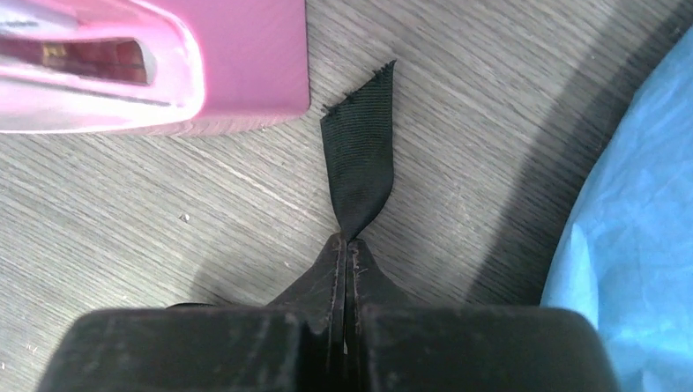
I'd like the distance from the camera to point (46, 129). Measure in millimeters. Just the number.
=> 80
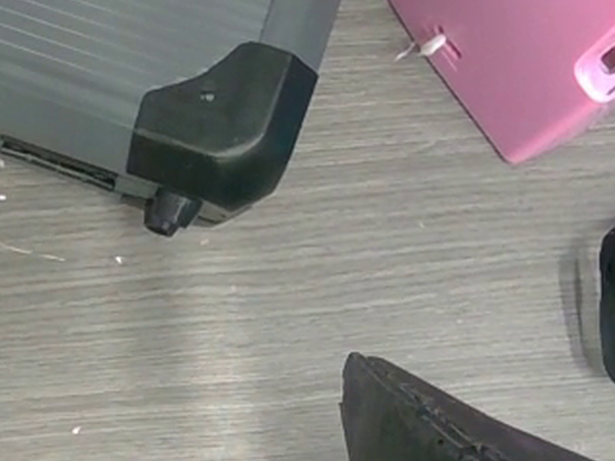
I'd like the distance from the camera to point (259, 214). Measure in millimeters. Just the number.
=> 363
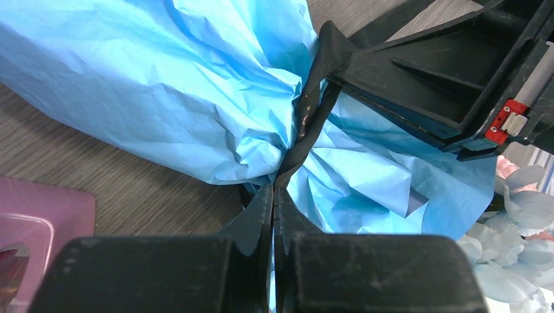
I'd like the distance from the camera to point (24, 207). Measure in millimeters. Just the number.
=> 109
